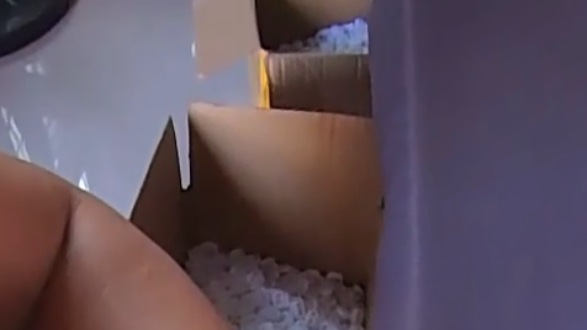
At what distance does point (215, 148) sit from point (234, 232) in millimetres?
139

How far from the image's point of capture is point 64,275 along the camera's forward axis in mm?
291

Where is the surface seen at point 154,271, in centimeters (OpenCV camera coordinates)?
(-5.7, 4.4, 30.5)

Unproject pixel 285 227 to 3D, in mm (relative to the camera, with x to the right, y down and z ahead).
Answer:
(-10, 76, 903)

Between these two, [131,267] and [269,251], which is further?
[269,251]

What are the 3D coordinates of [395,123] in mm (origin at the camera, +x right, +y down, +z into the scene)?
(66, -27, 483)

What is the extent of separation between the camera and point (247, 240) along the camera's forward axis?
928mm

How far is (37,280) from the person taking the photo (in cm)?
28.3

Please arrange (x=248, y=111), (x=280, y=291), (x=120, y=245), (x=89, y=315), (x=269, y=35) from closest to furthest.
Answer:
(x=89, y=315) → (x=120, y=245) → (x=248, y=111) → (x=280, y=291) → (x=269, y=35)

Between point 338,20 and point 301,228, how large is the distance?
44.9cm

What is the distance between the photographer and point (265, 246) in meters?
0.932

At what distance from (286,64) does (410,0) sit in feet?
1.482

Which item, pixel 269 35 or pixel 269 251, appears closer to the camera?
pixel 269 251

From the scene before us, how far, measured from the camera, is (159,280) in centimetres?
30.2

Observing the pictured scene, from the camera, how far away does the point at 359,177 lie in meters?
0.844

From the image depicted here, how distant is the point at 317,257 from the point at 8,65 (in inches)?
34.48

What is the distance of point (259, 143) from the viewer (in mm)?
814

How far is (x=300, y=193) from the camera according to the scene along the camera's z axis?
86.3cm

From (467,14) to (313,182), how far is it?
328mm

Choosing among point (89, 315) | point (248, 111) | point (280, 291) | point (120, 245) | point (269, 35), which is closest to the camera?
point (89, 315)

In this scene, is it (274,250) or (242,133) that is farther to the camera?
(274,250)

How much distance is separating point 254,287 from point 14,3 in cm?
87.3

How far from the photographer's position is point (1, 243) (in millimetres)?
272
